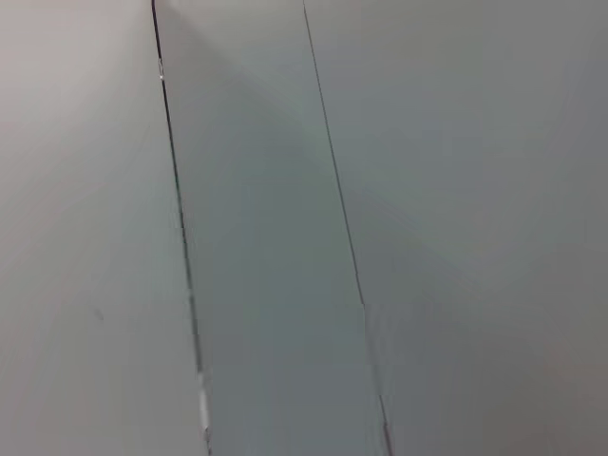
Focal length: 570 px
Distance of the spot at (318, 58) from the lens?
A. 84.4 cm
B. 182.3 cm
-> A. 84.4 cm
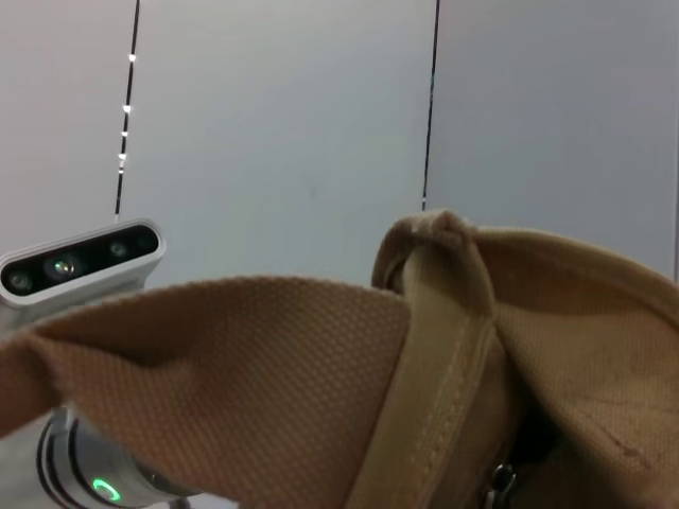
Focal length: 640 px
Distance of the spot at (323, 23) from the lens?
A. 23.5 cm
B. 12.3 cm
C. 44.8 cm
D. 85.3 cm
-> D. 85.3 cm
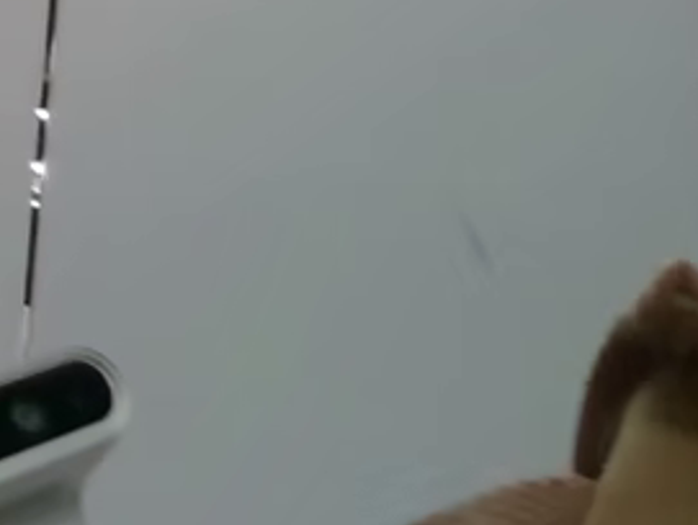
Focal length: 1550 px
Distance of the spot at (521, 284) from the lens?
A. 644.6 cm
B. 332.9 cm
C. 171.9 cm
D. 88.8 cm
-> D. 88.8 cm
